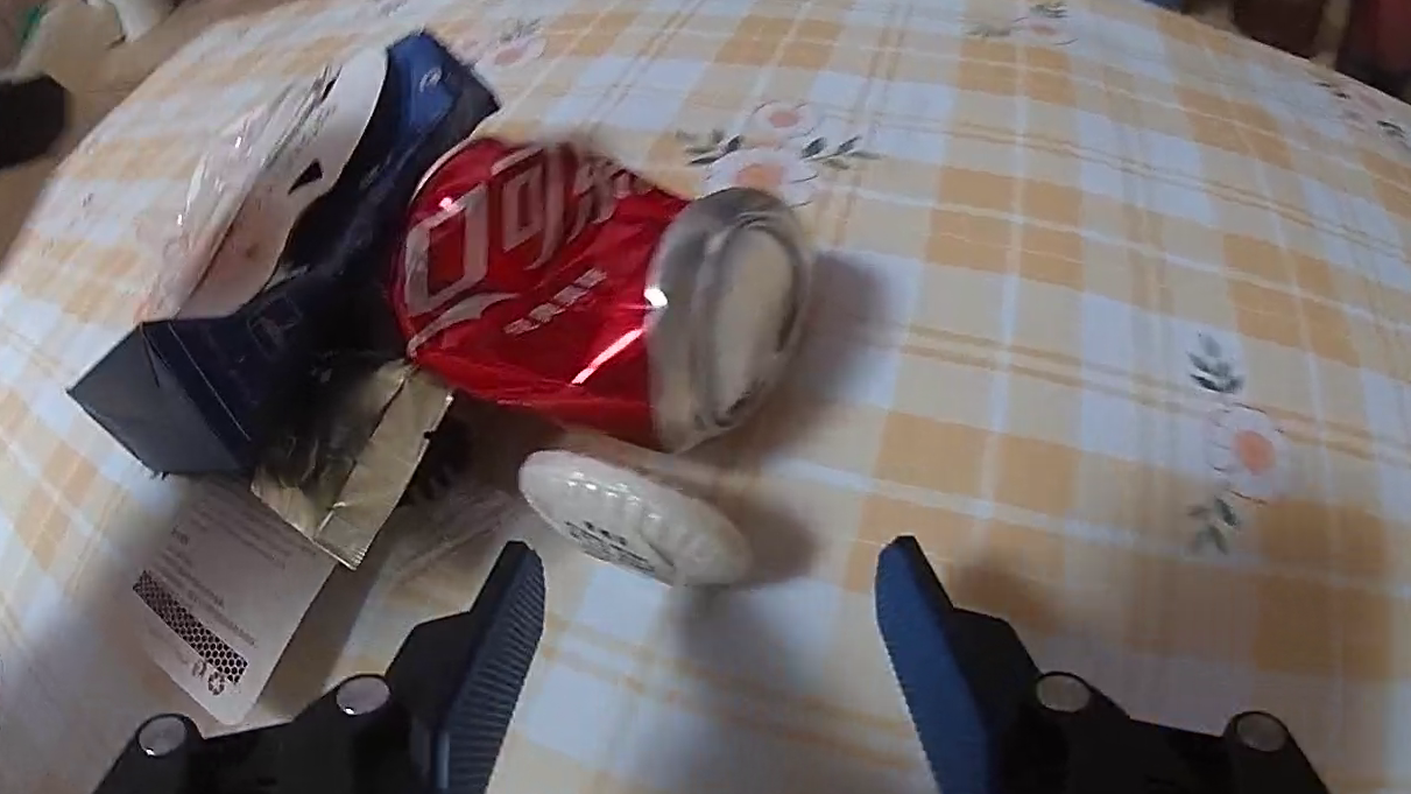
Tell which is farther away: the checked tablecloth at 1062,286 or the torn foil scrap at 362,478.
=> The checked tablecloth.
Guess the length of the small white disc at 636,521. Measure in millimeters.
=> 52 millimeters.
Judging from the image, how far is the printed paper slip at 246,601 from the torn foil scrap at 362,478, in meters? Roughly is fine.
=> 0.05 meters.
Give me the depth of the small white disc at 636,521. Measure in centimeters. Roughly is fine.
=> 13 centimeters.
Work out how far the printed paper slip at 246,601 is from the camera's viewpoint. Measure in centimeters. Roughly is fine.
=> 15 centimeters.
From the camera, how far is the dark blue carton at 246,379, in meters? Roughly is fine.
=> 0.14 meters.
